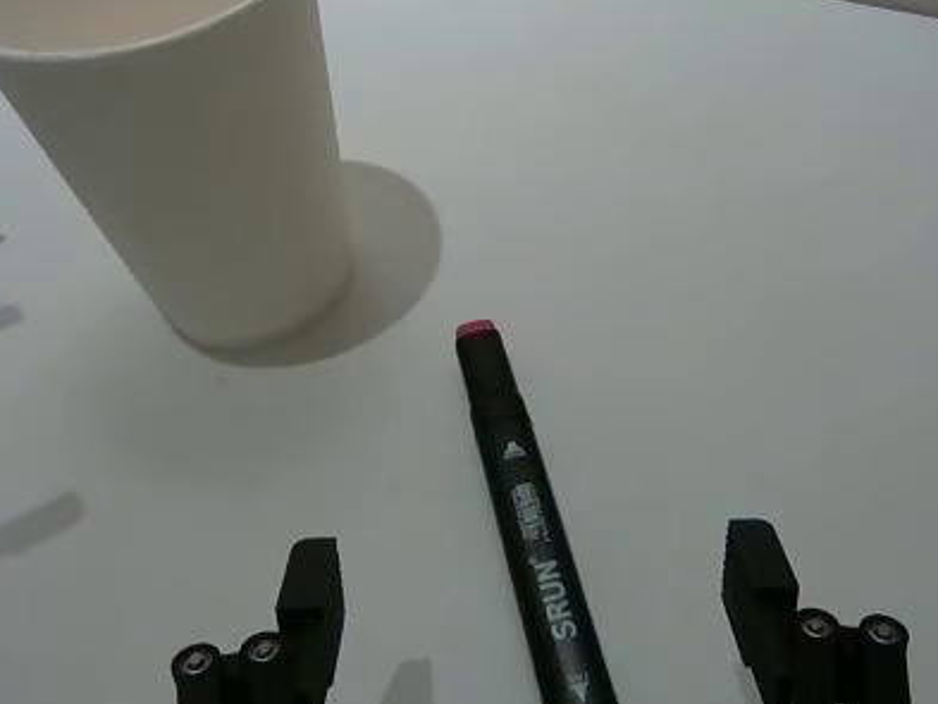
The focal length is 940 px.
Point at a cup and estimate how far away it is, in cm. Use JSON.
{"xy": [184, 115], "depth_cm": 22.0}
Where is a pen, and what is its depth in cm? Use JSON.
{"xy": [511, 449], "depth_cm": 24.7}
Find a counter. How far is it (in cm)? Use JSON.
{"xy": [898, 258], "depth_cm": 30.3}
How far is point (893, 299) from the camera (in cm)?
29.4
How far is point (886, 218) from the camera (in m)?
0.315
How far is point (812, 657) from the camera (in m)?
0.139
